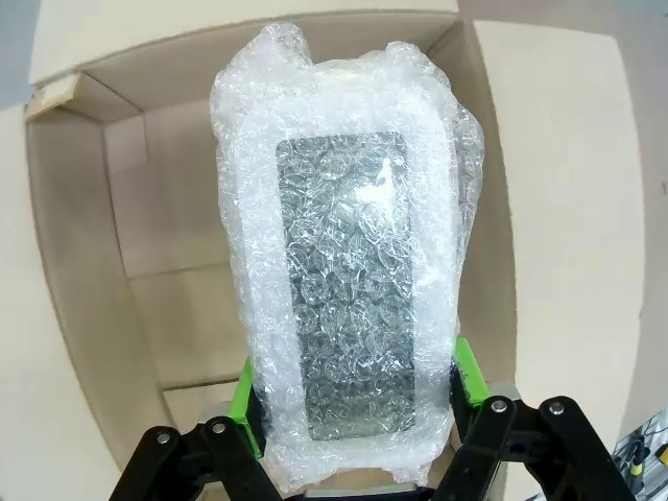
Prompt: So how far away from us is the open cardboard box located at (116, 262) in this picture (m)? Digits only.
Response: 0.248

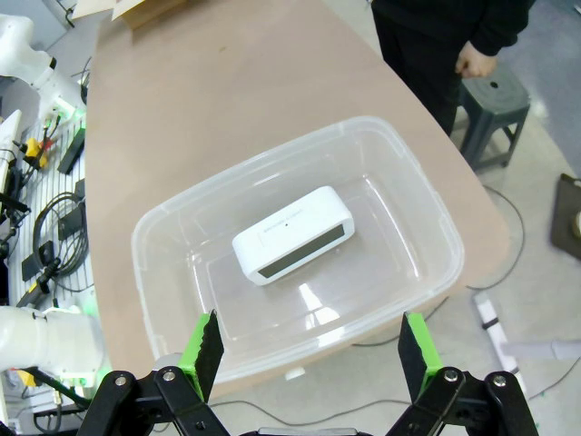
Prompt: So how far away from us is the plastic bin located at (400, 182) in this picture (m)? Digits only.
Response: 0.362

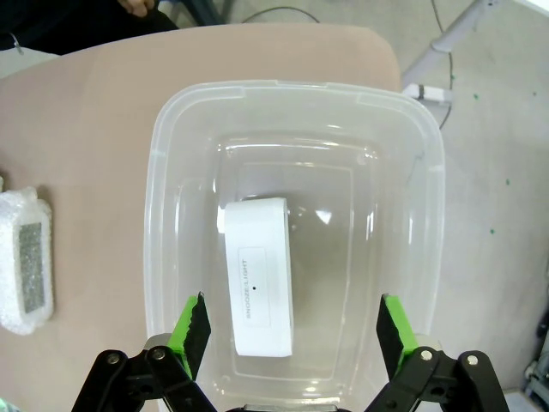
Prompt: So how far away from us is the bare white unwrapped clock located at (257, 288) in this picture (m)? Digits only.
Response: 0.238

